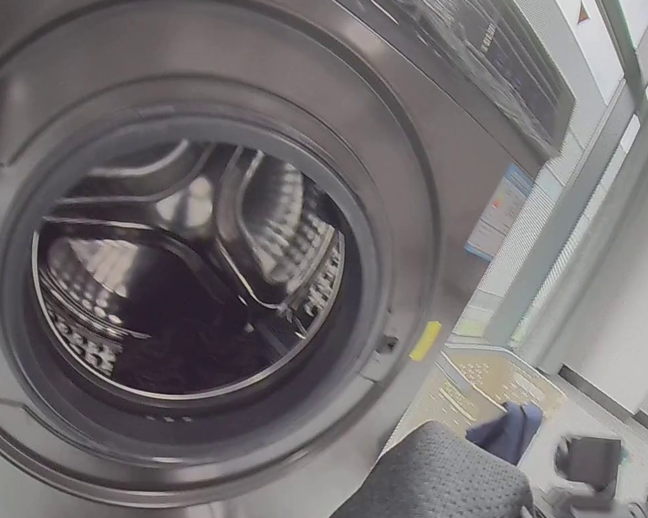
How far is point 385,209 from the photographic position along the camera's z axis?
31.0 centimetres

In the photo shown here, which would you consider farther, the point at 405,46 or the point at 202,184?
the point at 202,184

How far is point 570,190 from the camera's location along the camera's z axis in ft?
5.486

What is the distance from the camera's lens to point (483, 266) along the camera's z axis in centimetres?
38.7

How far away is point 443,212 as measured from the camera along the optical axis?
1.072ft

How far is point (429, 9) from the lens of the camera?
222 millimetres

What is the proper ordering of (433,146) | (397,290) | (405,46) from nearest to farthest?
(405,46) < (433,146) < (397,290)

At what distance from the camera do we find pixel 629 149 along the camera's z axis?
161.8cm

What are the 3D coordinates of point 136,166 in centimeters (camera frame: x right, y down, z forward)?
(-25.7, -12.2, 47.1)

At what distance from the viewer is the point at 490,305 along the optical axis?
177.3cm

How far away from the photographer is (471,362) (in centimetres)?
83.9

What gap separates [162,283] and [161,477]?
0.300 meters

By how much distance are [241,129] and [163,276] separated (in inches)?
15.65

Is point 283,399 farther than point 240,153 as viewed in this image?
No

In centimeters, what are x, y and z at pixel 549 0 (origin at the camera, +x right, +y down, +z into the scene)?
(84.0, -113.5, 106.7)

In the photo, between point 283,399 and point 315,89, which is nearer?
point 315,89

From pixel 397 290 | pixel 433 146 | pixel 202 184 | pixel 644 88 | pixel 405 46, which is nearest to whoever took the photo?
pixel 405 46

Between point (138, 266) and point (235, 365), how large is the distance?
8.86 inches

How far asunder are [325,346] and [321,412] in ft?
0.257

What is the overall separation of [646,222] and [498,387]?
6.116 ft

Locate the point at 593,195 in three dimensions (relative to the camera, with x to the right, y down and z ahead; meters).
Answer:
(1.618, -0.430, 1.704)

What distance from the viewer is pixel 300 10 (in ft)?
0.677

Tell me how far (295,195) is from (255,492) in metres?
0.437
